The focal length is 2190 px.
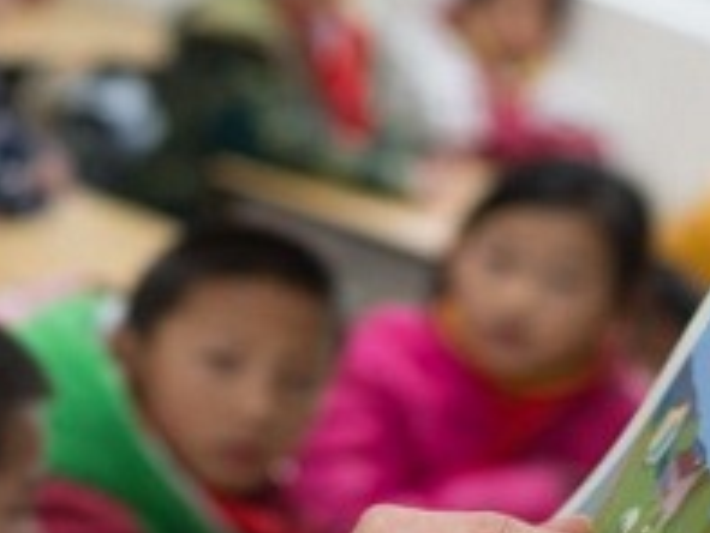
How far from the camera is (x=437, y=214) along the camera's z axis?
4.67 m

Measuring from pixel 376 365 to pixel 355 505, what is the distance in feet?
0.79

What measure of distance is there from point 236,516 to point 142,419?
0.13 m

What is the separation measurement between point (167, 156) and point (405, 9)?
175cm

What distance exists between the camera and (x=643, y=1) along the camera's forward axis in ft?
19.6

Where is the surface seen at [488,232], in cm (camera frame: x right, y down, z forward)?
(17, -4, 289)

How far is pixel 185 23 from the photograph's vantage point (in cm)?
468

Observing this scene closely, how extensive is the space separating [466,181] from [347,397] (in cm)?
232

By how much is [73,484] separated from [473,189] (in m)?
3.13

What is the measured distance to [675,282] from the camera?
338cm

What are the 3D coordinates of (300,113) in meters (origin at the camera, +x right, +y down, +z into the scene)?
(-0.12, -0.32, 4.64)

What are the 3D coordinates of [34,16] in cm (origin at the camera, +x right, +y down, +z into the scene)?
(-85, -66, 577)

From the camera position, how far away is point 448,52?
216 inches

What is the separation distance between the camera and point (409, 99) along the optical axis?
200 inches

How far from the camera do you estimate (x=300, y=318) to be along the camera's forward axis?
7.22ft

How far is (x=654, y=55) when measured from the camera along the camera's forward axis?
19.1 feet

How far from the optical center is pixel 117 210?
3928 millimetres
